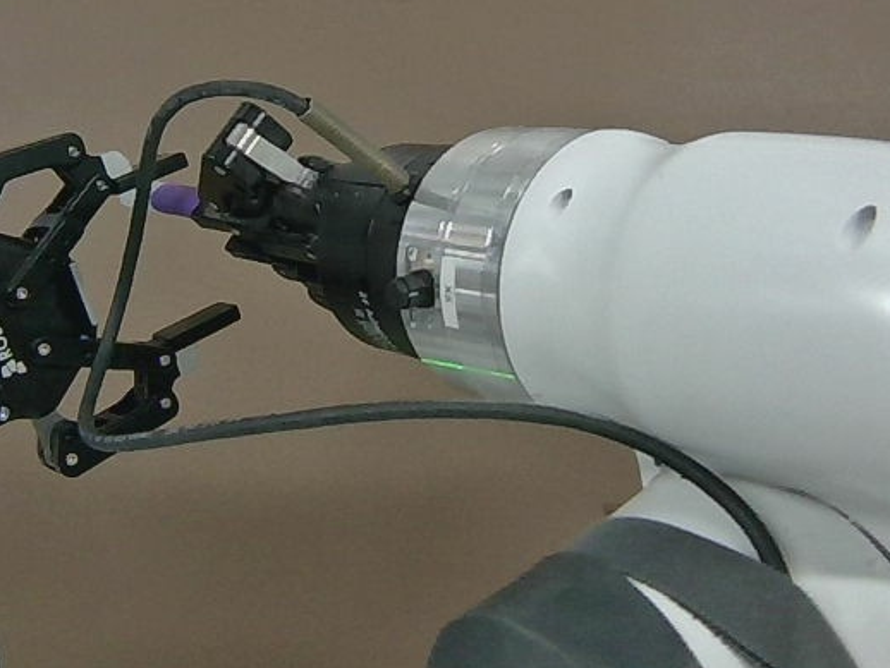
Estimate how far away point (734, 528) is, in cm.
29.0
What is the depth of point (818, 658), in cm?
26.7
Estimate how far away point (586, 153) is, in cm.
33.0
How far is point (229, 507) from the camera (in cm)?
84.7
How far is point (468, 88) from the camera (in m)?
0.893
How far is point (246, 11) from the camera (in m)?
0.896
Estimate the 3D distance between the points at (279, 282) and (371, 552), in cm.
20.5
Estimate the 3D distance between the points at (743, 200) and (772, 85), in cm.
65.5
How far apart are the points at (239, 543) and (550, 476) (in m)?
0.229
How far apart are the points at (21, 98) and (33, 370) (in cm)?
43.3
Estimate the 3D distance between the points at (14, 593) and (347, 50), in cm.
45.8
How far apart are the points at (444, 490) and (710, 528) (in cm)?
58.0
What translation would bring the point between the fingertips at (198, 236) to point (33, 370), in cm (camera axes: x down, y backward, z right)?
5.4, 6.2, -5.9
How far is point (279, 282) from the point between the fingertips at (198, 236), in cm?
30.8
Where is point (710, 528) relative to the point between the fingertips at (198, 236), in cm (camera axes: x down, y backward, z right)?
5.9, 27.2, 17.6
